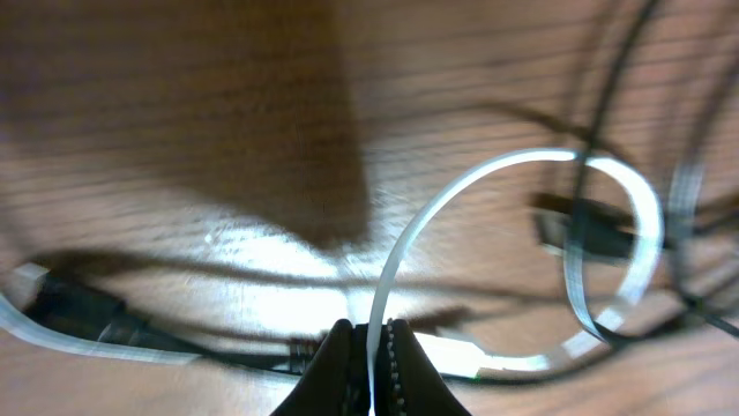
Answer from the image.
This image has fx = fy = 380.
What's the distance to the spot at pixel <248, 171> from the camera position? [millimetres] 88 mm
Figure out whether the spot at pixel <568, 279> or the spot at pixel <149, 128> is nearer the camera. the spot at pixel <149, 128>
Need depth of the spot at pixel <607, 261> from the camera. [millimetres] 133 mm
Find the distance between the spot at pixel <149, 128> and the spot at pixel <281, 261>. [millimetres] 45 mm
